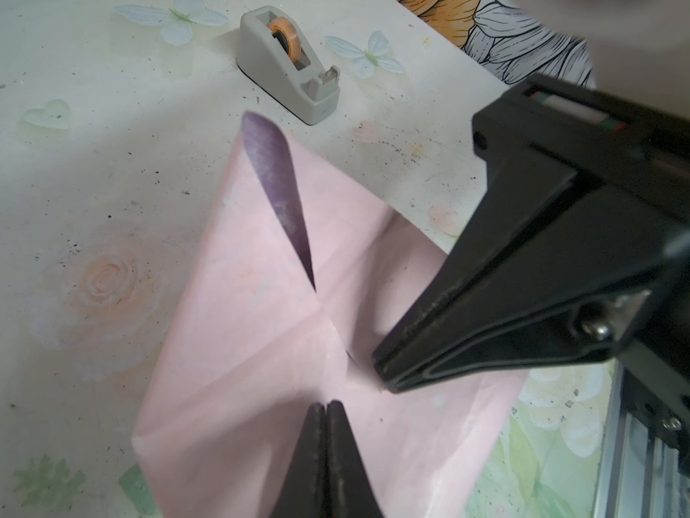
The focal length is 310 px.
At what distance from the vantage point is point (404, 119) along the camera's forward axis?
38.5 centimetres

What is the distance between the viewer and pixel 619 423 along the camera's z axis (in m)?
0.303

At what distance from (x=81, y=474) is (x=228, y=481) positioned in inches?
6.09

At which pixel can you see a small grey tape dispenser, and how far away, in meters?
[289, 64], 0.306 meters

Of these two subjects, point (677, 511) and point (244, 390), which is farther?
point (677, 511)

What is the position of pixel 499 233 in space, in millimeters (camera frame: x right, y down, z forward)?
(44, -7, 91)

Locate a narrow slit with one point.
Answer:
(279,192)

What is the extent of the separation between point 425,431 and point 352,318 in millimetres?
42

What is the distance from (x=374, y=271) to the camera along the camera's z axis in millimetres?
121

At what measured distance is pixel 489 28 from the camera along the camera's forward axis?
52.5cm

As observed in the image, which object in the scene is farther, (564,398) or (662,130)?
(564,398)

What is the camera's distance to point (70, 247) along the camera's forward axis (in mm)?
213

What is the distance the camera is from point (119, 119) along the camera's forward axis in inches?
10.43

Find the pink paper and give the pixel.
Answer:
[233, 362]

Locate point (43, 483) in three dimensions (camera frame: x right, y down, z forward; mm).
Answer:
(-167, 116, 164)

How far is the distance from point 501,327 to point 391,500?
0.059 m

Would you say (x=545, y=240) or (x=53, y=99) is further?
(x=53, y=99)

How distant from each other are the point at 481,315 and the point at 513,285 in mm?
11

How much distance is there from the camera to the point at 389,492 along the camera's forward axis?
97 millimetres

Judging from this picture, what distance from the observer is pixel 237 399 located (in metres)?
0.092
